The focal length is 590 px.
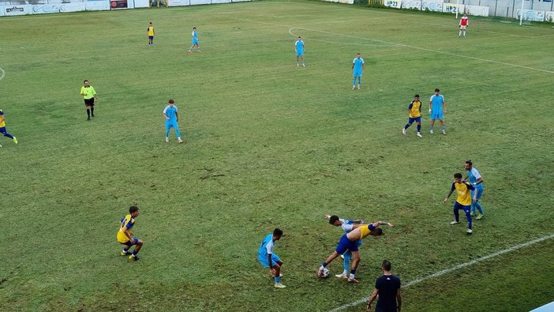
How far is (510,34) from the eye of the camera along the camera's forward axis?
49562mm

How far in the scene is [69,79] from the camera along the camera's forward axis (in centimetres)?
3584

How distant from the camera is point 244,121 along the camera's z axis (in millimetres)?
26672

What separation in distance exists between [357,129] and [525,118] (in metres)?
7.79

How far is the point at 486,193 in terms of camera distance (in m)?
18.7

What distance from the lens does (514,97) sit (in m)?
30.0

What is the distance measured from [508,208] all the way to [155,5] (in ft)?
216

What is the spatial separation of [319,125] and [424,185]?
7.51 meters

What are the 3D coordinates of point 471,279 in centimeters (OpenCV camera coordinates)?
(461, 292, 1393)

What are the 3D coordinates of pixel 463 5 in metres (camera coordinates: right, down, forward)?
(19.56, -15.72, 61.59)

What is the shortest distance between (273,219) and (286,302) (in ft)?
13.9

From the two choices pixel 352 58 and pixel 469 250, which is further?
pixel 352 58

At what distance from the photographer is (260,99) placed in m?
30.4

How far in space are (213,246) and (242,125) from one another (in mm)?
11035

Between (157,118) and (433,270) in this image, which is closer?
(433,270)

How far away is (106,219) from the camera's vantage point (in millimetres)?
17281

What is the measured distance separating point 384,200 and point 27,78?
87.0ft

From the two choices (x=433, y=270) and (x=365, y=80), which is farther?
(x=365, y=80)

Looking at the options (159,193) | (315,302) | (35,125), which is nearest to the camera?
(315,302)

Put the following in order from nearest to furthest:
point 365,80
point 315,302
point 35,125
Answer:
point 315,302 → point 35,125 → point 365,80

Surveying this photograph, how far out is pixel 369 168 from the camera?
2092 centimetres

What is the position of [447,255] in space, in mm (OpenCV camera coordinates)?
(4364, 2540, 15008)

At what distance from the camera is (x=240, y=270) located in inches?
568
